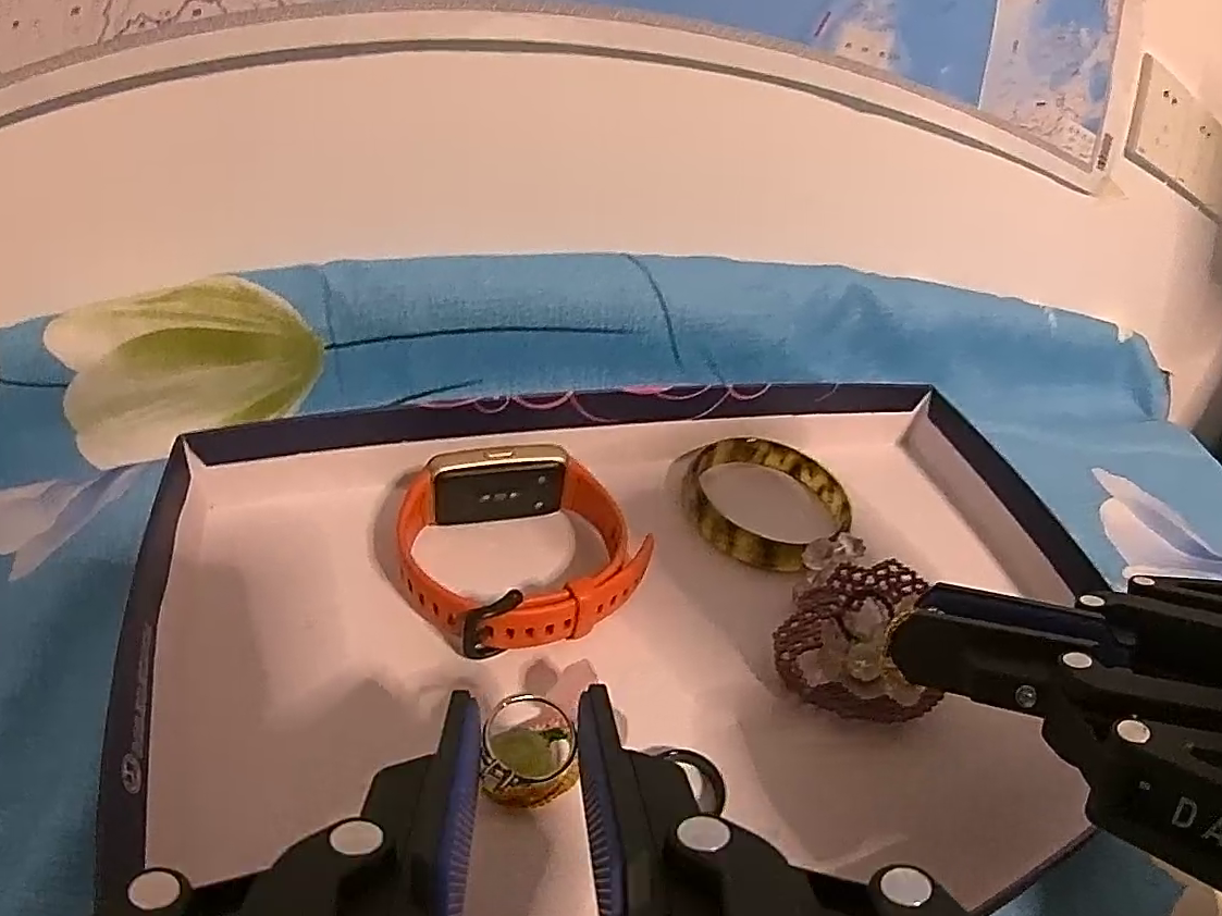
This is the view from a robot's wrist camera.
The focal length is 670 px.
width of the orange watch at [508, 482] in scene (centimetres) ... 6.7
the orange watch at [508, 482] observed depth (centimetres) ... 20.0
